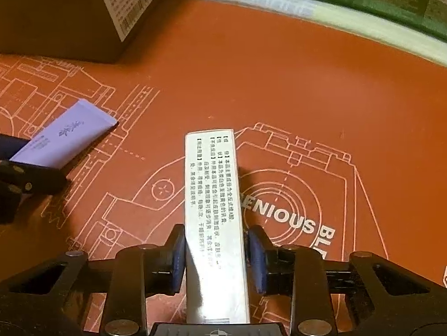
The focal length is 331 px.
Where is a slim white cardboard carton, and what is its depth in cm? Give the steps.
Pixel: (212, 183)
Edge pixels: (185, 229), (242, 226)
Size in the image = √((242 - 185)² + (229 - 226)²) = 57 px
True size ≈ 2.3 cm
Distance from the camera = focal length × true size / size in the image = 331 × 2.3 / 57 = 13.4 cm
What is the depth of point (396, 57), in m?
0.247
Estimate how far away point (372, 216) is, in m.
0.179
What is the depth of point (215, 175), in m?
0.144
